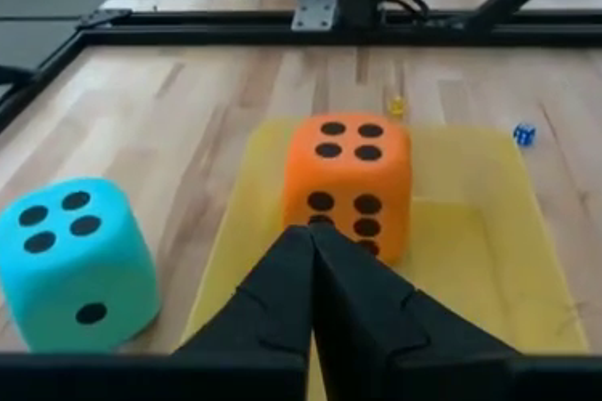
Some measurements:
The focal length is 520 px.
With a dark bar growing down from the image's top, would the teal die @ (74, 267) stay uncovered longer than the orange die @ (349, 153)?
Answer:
Yes
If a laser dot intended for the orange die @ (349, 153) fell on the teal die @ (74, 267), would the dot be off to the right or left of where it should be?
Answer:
Left
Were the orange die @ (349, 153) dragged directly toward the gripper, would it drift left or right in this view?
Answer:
Left
